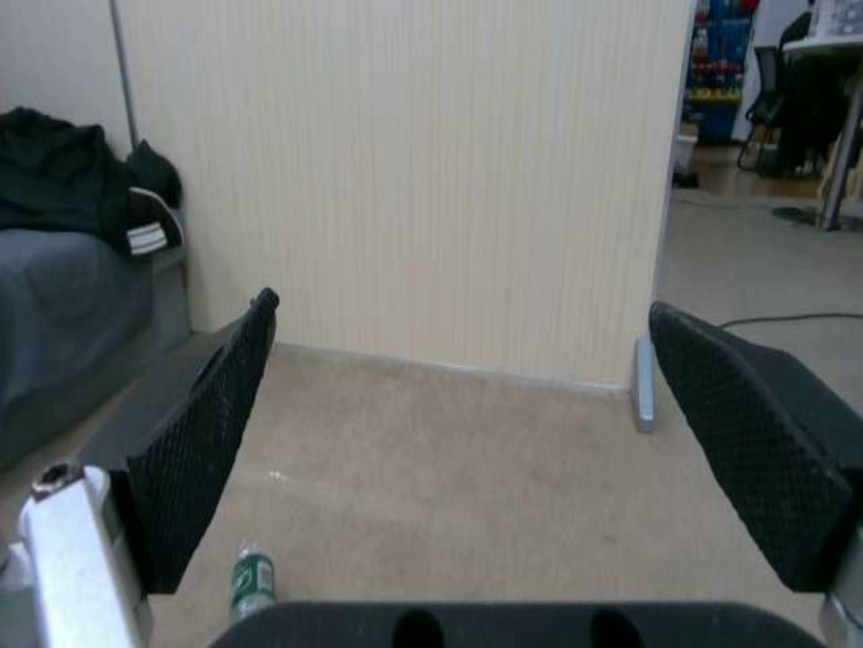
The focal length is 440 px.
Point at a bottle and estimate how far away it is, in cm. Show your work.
Pixel: (253, 583)
Endpoints: (230, 586), (275, 586)
Span in the image = 275 − 230 = 45 px
True span ≈ 5.6 cm
Depth = focal length × true span / span in the image = 440 × 5.6 / 45 = 54.8 cm
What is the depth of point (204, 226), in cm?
118.7
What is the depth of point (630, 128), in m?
0.913
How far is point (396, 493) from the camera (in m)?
0.784
